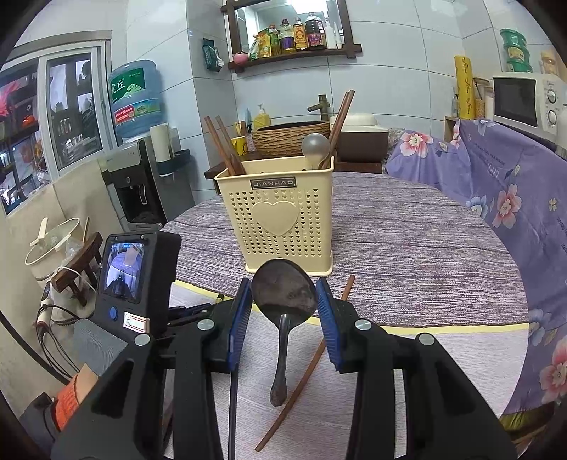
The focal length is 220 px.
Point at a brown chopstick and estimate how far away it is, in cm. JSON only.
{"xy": [308, 368], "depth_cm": 18.8}
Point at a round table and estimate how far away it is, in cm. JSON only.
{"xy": [408, 241], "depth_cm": 33.4}
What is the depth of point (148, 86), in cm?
71.2
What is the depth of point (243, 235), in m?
0.298
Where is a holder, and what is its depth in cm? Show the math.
Pixel: (280, 216)
Edge pixels: (228, 215), (331, 216)
Size in the image = √((331 − 228)² + (216 − 215)²) = 103 px
Physical size ≈ 13.1 cm
Depth = focal length × physical size ÷ size in the image = 220 × 13.1 ÷ 103 = 28.0 cm
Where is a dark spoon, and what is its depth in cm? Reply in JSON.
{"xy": [284, 297], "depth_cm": 10.8}
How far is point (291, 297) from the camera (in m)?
0.107
